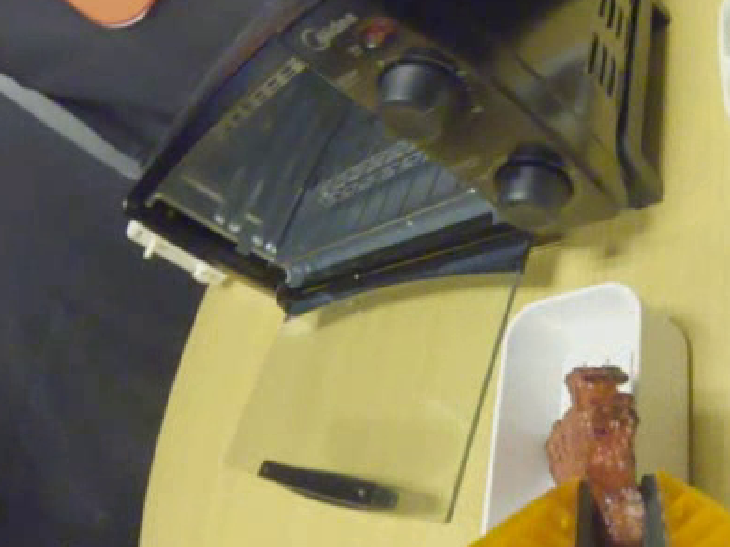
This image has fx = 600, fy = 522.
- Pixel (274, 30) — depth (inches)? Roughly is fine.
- 9 inches
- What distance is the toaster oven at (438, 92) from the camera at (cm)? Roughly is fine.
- 22 centimetres
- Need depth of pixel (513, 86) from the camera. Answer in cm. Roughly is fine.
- 22 centimetres
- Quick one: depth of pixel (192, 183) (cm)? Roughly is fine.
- 46 centimetres
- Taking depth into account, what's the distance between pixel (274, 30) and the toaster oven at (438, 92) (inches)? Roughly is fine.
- 3 inches
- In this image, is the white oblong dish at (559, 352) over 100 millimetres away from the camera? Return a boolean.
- True
